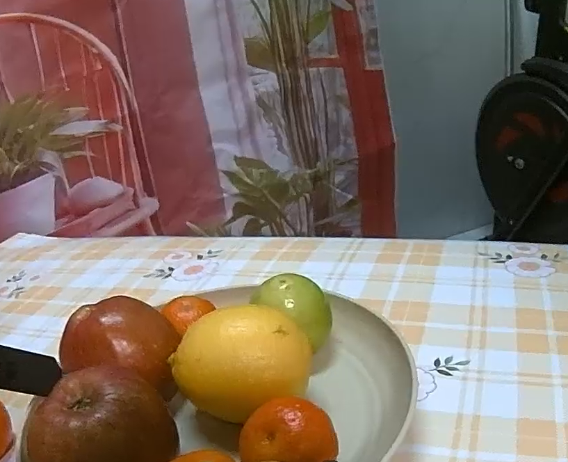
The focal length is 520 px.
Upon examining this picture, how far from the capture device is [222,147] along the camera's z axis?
33.28 inches

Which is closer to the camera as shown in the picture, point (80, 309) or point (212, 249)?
point (80, 309)

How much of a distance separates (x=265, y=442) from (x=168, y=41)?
2.287ft

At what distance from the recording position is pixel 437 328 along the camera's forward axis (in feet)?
0.973

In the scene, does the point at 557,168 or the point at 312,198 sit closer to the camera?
the point at 312,198

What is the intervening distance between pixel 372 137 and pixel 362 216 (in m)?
0.161

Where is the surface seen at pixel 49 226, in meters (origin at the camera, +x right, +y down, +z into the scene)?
(-0.338, -0.019, 0.703)

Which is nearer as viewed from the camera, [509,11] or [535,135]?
[535,135]

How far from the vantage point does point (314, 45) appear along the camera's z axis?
0.890 meters

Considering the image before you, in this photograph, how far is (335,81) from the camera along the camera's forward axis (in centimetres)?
92.9

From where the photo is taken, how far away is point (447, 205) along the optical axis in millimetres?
1526

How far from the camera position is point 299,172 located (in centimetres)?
92.9

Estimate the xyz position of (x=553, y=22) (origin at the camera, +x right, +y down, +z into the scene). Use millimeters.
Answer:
(613, -519, 1024)

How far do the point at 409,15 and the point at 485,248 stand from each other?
1.115 metres

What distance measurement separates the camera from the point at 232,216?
0.883 m

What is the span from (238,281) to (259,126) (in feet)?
1.725

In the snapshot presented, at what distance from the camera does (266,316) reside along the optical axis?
223mm
